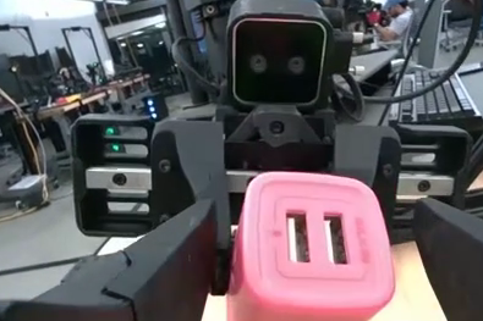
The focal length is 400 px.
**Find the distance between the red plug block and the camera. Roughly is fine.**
The z-distance from the camera to the red plug block is 8 cm.

